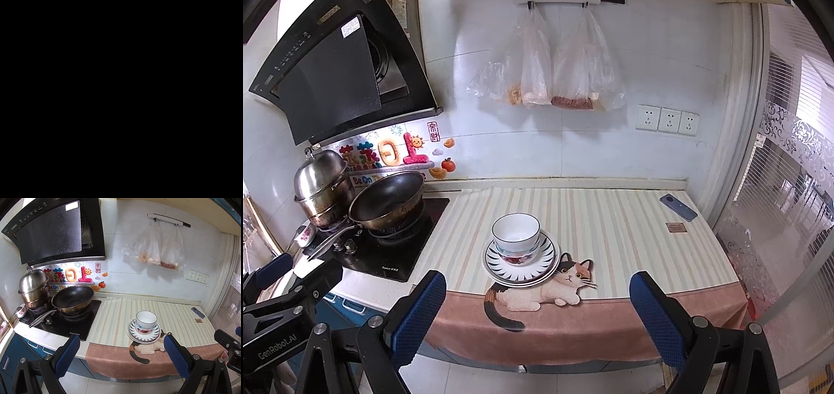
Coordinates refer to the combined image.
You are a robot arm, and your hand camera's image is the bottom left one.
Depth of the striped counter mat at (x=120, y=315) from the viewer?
72.8 cm

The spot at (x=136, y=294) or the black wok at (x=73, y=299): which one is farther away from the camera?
the spot at (x=136, y=294)

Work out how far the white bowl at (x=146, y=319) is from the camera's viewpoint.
56.2 cm

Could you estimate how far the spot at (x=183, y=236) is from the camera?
57.5 cm

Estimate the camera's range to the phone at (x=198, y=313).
76.2 cm

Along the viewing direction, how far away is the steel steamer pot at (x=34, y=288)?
56.2 cm

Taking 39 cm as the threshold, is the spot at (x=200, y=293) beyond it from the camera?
yep

